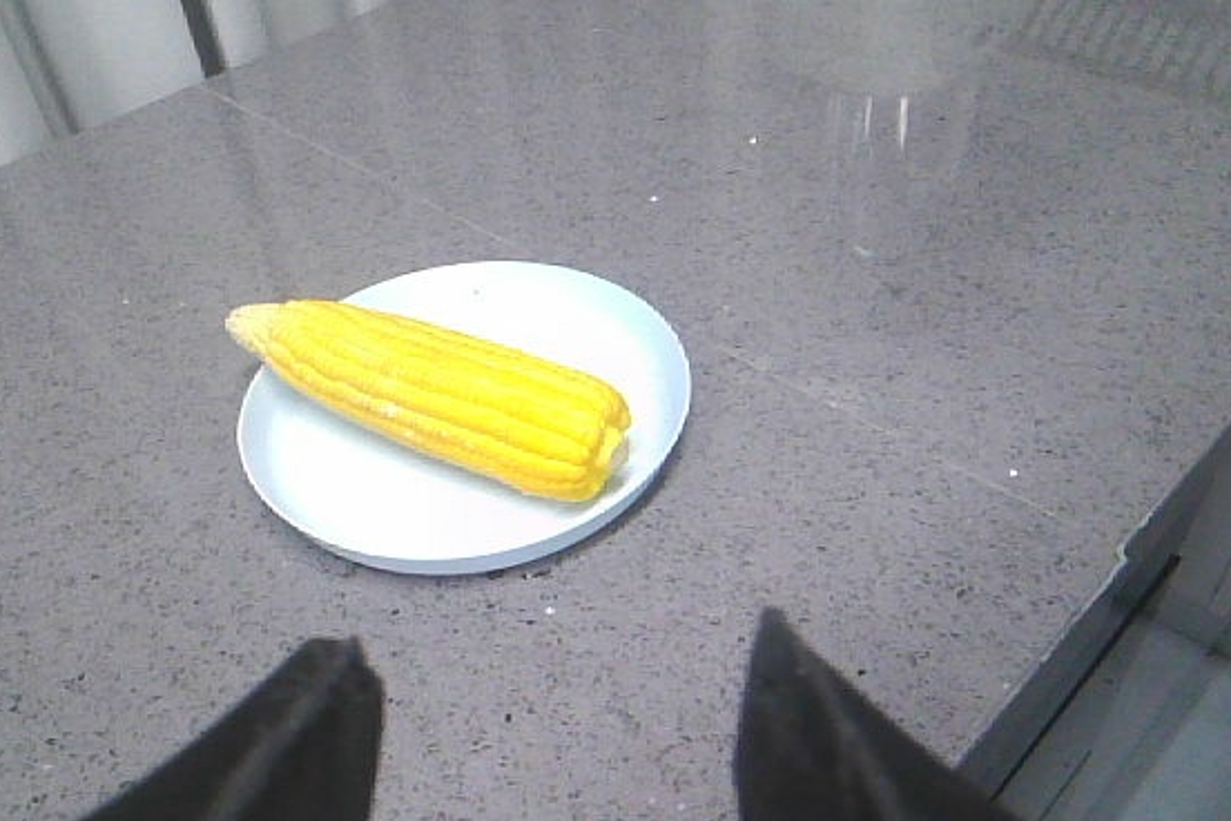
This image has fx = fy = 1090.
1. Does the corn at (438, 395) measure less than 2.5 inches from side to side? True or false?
true
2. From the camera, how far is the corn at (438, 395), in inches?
16.0 inches.
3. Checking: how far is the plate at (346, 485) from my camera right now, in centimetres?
Estimated at 43.1 centimetres.
